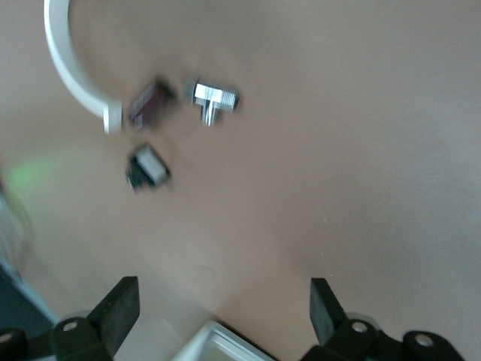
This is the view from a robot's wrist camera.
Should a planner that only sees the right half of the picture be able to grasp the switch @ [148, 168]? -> No.
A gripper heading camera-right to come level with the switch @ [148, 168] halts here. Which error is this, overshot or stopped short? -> Overshot.
